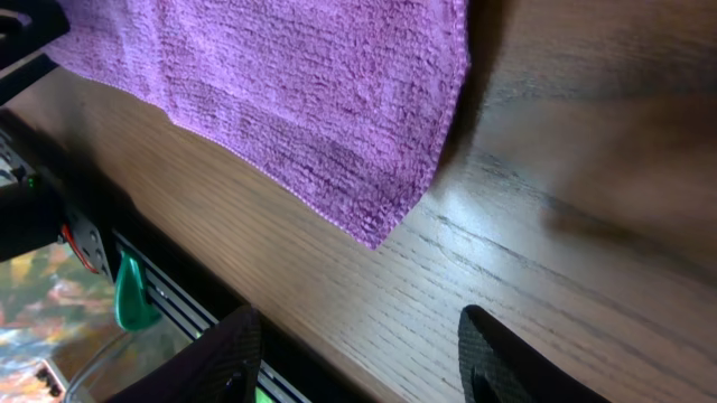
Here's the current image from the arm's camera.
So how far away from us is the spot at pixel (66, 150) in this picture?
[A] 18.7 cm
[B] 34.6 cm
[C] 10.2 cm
B
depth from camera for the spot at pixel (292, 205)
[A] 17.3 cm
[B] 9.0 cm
A
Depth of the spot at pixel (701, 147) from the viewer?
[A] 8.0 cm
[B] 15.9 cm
A
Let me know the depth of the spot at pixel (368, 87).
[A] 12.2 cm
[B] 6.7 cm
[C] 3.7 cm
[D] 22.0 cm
A
